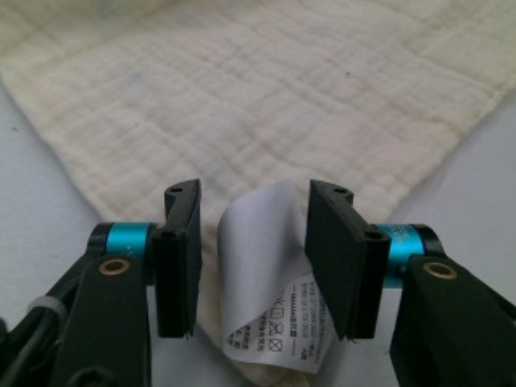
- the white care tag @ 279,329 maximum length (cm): 4.3
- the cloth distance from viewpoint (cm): 14.2
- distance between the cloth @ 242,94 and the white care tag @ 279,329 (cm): 9.4
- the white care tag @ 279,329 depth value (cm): 8.1
